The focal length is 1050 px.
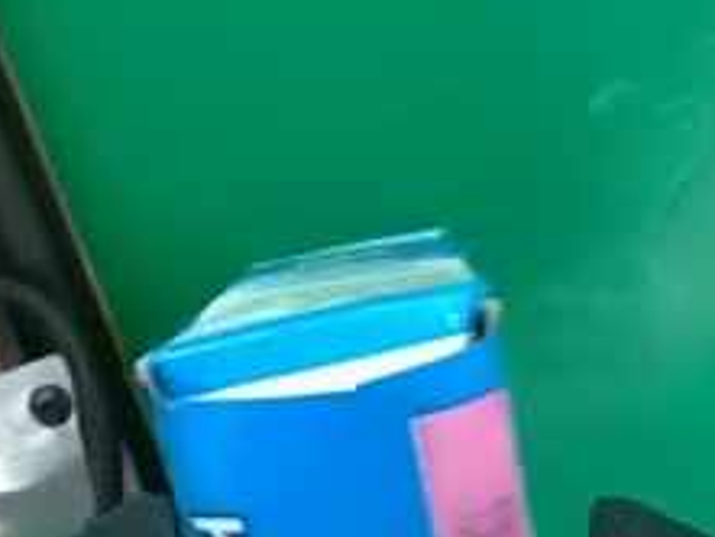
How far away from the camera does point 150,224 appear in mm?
236

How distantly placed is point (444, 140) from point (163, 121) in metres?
0.062

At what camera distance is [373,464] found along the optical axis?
11.5 centimetres

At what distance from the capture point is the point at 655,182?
0.771 ft

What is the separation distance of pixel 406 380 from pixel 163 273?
0.133m

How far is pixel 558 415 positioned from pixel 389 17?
0.315ft

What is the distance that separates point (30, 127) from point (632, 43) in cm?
13.1

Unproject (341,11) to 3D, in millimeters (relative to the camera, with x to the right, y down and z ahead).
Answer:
(-4, -55, 231)

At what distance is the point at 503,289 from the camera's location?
237 millimetres

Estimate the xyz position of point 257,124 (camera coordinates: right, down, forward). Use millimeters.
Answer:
(-23, -31, 234)

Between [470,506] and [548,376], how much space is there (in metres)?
0.130

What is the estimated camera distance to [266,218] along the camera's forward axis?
0.236 meters

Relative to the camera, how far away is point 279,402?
11.8 cm

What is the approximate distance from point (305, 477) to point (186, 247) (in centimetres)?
12.6

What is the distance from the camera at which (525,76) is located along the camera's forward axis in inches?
9.15

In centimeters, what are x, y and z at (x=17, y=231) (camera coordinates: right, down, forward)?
(-7.1, -0.8, 21.6)

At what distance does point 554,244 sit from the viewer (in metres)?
0.236

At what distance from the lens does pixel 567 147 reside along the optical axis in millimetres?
234
